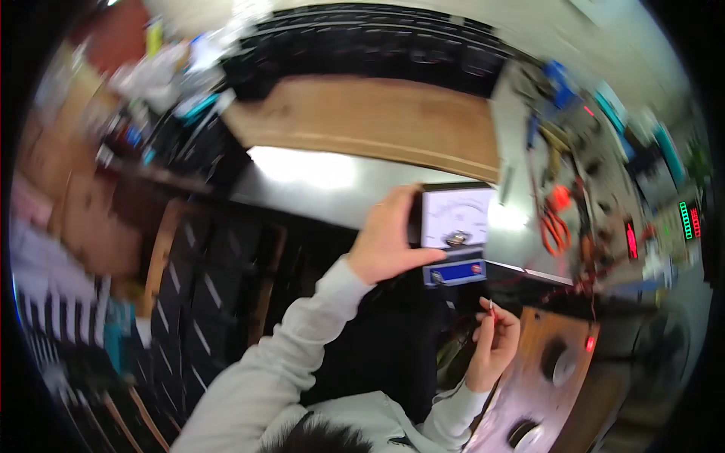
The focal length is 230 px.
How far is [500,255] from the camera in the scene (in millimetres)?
310

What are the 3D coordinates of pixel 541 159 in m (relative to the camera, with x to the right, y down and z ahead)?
(0.378, -0.149, 0.373)

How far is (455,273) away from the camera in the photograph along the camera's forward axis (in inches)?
11.56

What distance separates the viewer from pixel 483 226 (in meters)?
0.284

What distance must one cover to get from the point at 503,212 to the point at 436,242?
15.5 cm

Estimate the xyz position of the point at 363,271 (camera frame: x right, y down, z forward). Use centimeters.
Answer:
(-0.2, 4.7, 25.9)

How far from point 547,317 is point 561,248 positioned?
187 millimetres

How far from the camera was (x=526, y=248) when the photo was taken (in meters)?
0.313

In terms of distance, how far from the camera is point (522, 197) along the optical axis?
0.350 metres

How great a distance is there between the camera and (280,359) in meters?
0.273

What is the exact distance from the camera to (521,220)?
1.075 feet

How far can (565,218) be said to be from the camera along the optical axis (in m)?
0.348

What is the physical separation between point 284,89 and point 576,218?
0.698 meters

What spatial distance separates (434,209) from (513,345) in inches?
8.71

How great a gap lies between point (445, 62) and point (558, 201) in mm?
368

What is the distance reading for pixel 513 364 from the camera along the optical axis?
0.366 metres

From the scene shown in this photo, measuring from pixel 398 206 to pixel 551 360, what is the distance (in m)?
0.531

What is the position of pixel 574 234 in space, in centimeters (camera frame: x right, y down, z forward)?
(43.4, 1.1, 33.5)
